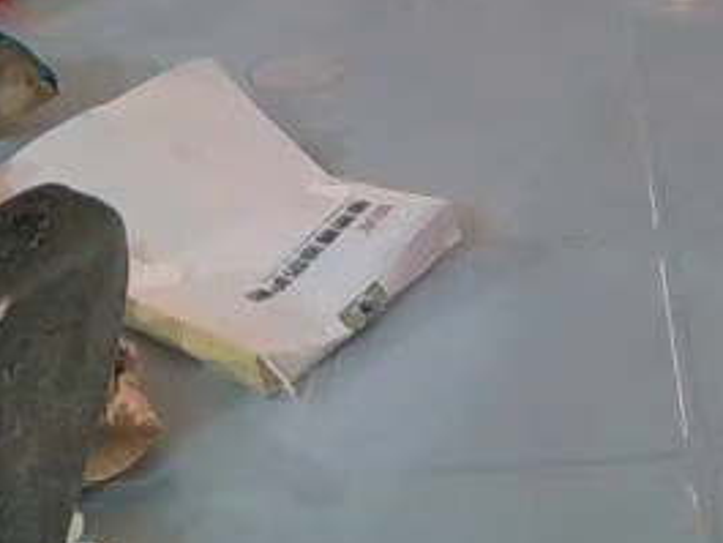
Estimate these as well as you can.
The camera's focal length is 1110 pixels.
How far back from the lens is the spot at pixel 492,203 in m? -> 0.406 metres
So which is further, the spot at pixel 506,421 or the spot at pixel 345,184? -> the spot at pixel 345,184
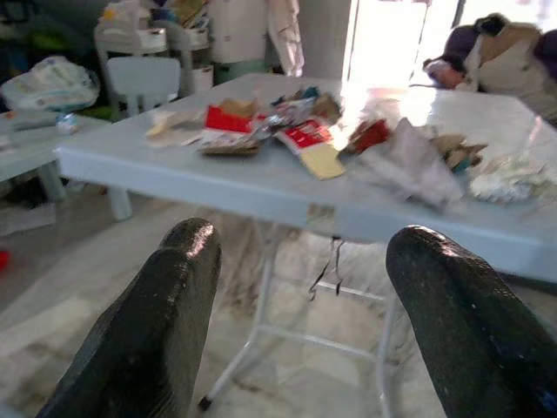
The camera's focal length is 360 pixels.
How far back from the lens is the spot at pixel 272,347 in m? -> 1.053 metres
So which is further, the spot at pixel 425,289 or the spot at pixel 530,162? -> the spot at pixel 530,162
